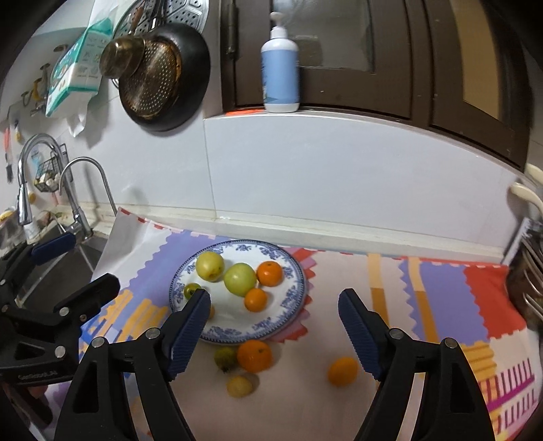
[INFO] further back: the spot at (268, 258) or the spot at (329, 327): the spot at (268, 258)
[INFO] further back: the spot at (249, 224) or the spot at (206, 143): the spot at (249, 224)
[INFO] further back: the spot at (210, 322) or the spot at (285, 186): the spot at (285, 186)
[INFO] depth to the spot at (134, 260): 377 mm
